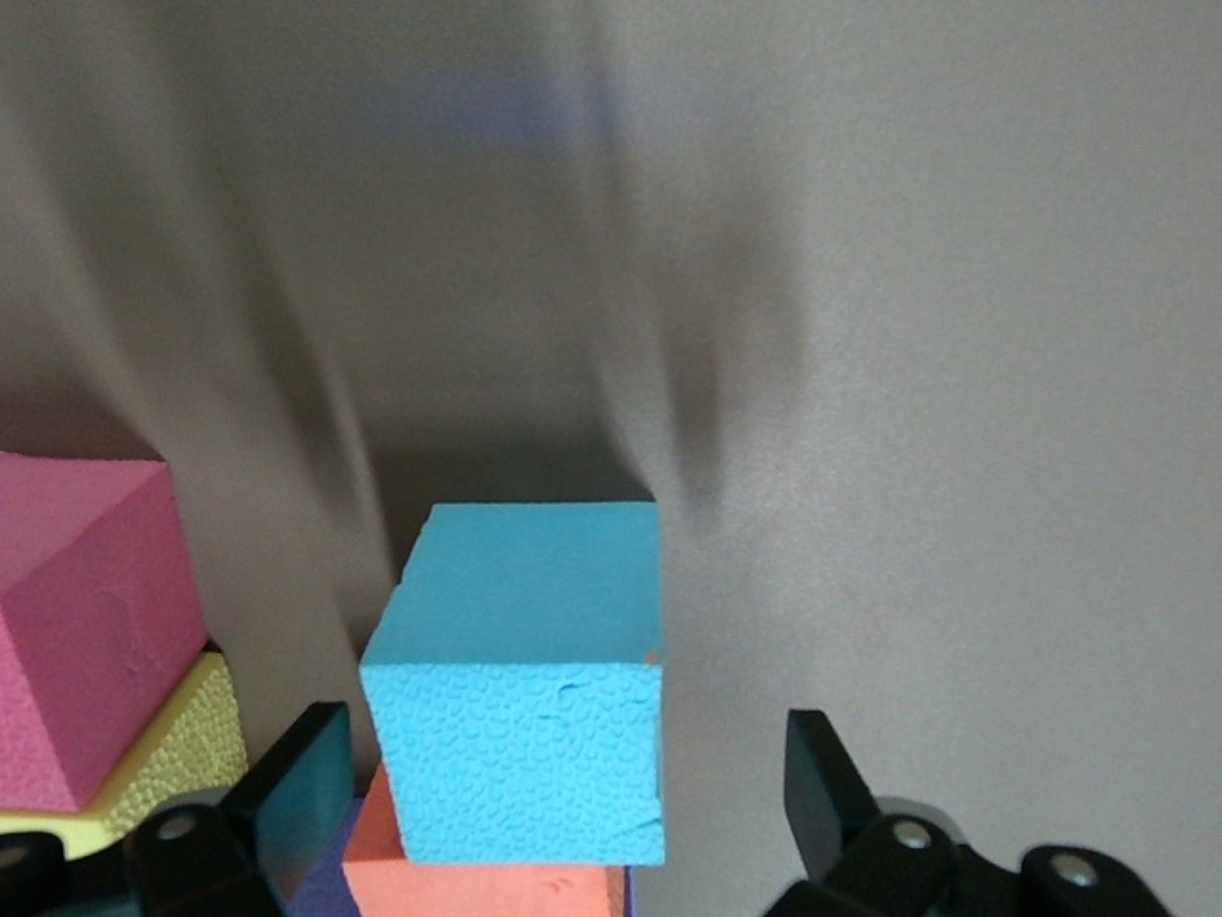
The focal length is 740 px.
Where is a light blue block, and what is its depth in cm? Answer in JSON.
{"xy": [518, 679], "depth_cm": 13.8}
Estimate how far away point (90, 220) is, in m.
0.16
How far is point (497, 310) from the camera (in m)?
0.17
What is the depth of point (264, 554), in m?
0.20
